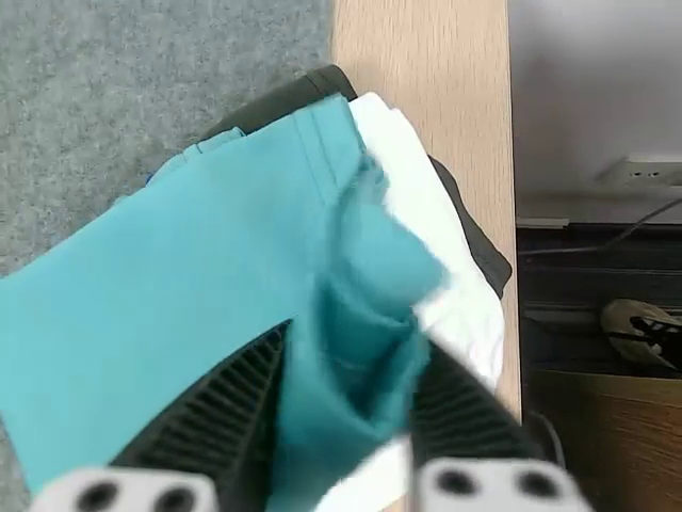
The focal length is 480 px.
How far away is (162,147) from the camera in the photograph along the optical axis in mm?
287

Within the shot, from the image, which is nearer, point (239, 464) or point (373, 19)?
point (239, 464)

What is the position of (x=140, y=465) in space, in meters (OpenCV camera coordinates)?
(-0.032, 0.036, 0.081)

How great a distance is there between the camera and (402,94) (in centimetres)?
27.6

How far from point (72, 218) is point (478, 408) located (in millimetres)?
271

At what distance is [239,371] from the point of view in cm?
10.6

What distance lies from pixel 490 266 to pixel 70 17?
294 mm

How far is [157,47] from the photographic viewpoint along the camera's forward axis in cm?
29.5

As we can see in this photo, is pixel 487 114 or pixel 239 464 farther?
pixel 487 114

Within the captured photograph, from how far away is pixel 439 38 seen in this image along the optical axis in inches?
10.96

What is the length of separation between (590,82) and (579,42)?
7.6 cm

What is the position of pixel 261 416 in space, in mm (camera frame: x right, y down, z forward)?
(-15, 34, 98)

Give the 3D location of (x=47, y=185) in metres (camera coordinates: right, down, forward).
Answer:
(-0.173, -0.039, 0.293)

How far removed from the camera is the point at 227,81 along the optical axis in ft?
0.942

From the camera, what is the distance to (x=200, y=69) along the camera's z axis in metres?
0.290

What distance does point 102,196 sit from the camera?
287 millimetres

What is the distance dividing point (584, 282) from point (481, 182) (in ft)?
2.521

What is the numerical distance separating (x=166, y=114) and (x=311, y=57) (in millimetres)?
93

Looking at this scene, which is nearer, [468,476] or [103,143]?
[468,476]

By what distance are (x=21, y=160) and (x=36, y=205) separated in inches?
1.13

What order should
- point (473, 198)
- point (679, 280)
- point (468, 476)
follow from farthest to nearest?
1. point (679, 280)
2. point (473, 198)
3. point (468, 476)

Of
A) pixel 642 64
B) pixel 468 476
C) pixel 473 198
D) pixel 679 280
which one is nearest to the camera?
pixel 468 476

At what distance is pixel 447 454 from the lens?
0.083 m
